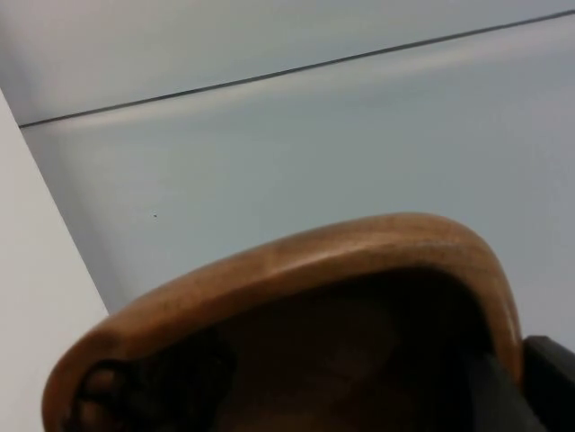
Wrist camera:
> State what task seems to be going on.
The gripper seems to be handling or moving a container held close to the camera.
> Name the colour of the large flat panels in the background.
Pale grey
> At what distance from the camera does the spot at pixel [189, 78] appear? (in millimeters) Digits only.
496
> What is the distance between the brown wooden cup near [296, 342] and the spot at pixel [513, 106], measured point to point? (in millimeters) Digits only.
458
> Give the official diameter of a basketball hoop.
A standard basketball hoop is 18 inches (about 46 cm) across on the inside.
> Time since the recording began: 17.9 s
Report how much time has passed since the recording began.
17.9 seconds have passed since the recording began.
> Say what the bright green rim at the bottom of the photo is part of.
The rim is brown, not green; it looks like part of a container.
